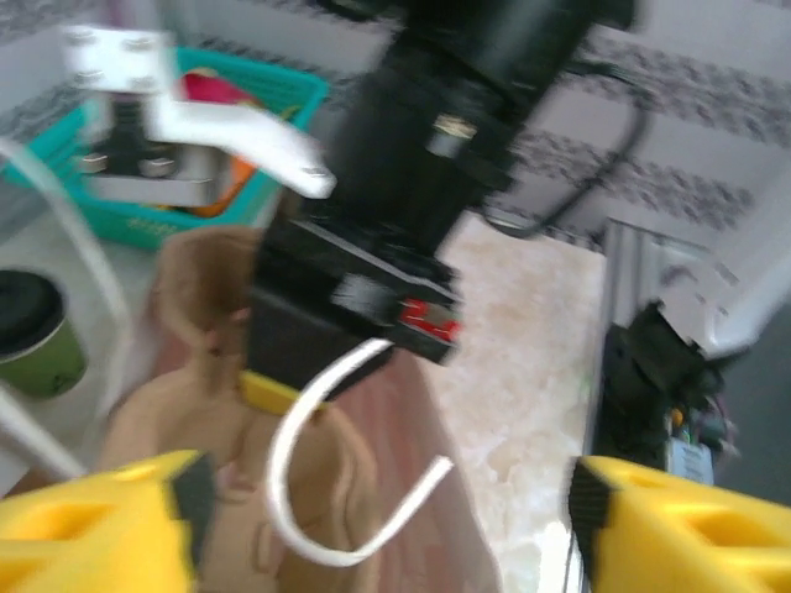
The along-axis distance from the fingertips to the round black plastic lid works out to 27.5cm.
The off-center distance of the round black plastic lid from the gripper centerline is 28.9cm to the left.
